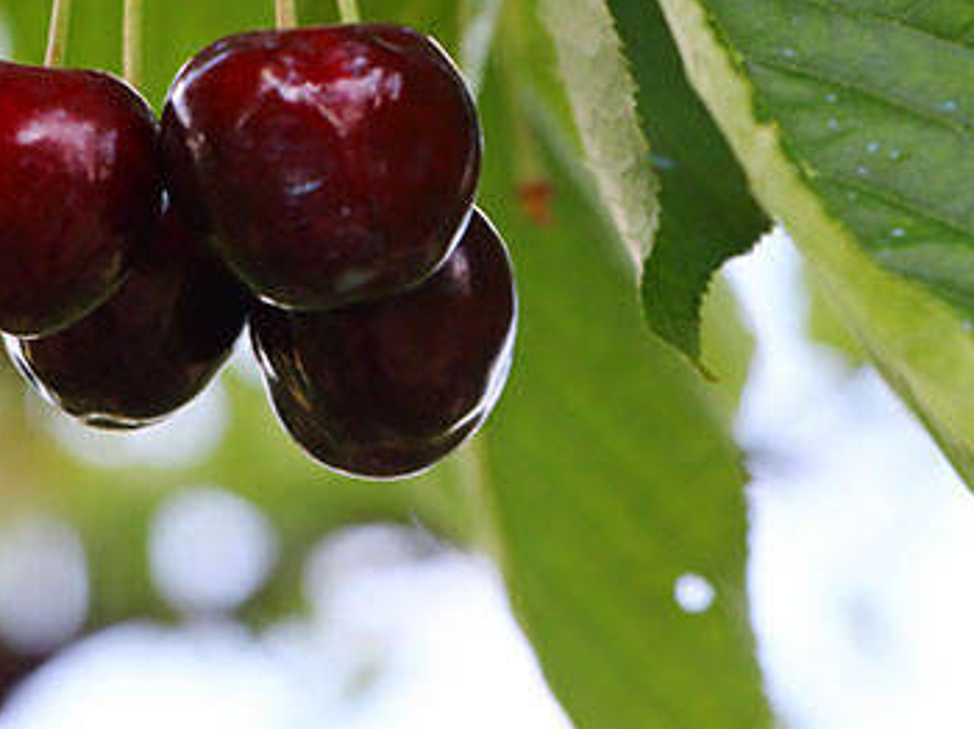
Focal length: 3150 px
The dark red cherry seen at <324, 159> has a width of 2.4 centimeters.
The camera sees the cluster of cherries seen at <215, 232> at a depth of 23.5 centimeters.
